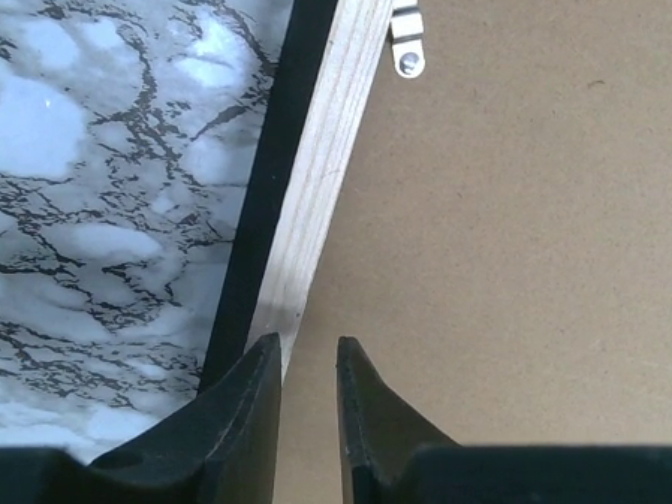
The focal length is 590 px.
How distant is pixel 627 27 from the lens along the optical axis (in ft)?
0.584

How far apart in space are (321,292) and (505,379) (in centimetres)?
8.3

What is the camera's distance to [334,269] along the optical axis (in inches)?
6.90

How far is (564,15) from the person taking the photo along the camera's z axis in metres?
0.171

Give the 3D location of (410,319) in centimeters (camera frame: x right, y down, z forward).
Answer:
(2.4, 2.2, 19.1)

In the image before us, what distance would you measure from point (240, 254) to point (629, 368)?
0.166 m

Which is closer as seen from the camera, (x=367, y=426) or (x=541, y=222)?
(x=367, y=426)

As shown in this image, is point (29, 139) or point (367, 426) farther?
point (29, 139)

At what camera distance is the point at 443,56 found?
163mm

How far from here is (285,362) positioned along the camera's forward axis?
16.1 centimetres

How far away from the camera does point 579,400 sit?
0.748ft

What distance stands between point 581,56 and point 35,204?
0.155m

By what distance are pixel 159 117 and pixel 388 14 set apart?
2.31 inches

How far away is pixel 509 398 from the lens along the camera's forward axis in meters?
0.216

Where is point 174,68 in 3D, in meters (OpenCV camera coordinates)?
(-0.037, -0.042, 0.136)

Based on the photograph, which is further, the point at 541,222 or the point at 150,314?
the point at 541,222

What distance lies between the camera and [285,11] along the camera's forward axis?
0.144 metres
